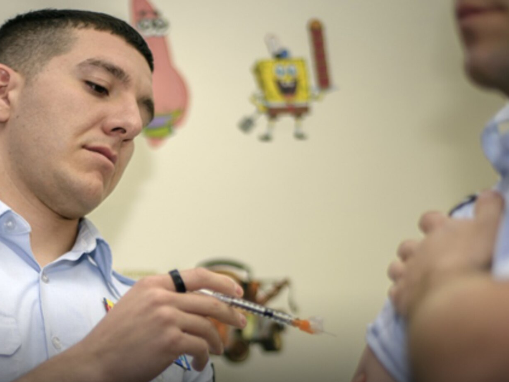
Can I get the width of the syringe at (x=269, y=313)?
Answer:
0.9 cm
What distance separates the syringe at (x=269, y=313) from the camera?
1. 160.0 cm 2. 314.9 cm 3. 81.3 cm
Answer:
3.
